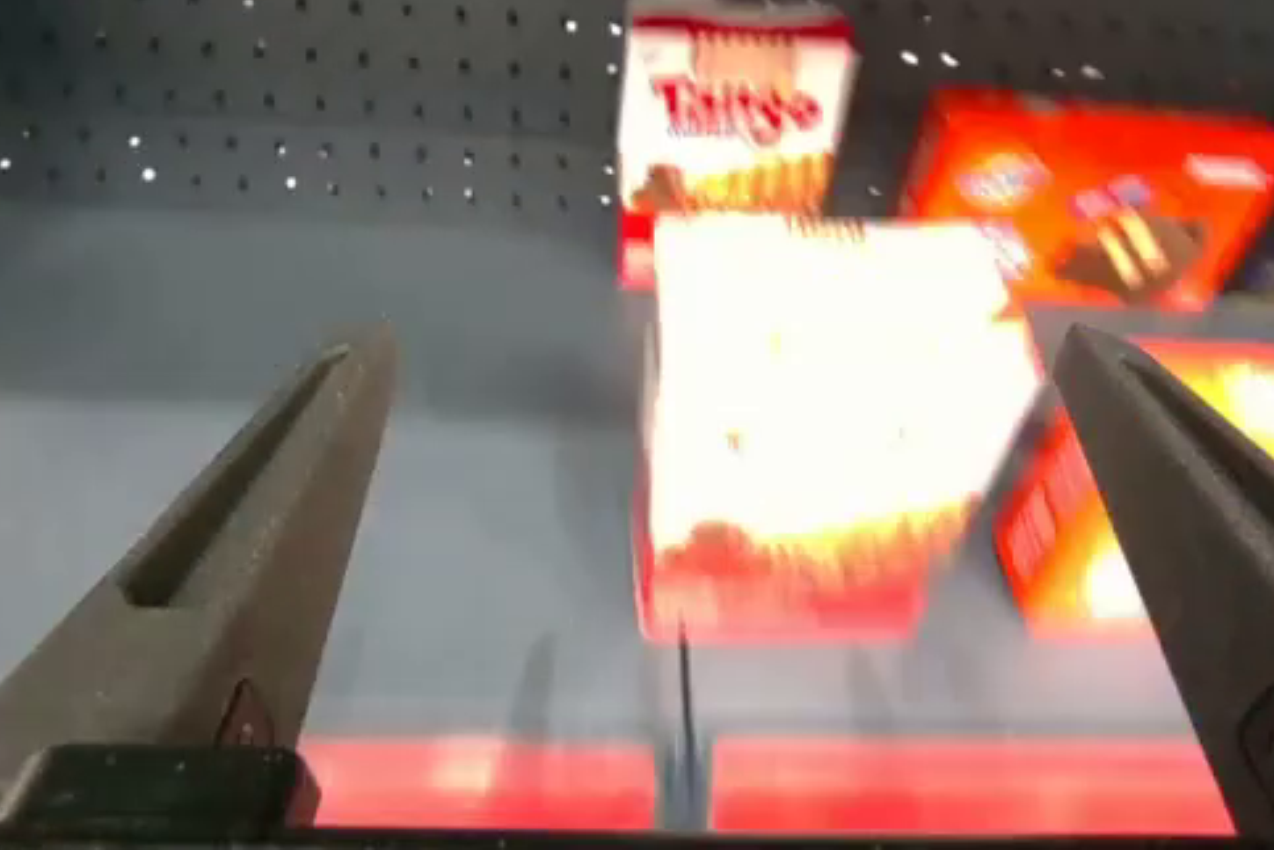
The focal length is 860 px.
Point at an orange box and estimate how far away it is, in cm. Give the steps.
Position in the image: (1117, 194)
Edges: (1087, 302), (1109, 105)
Span in the image = √((1109 − 1087)² + (302 − 105)²) = 198 px
Physical span ≈ 10.8 cm
Distance = focal length × physical span ÷ span in the image = 860 × 10.8 ÷ 198 = 46.9 cm
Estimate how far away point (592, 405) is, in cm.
39.4
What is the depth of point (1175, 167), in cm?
44.4
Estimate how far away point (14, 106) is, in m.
0.434
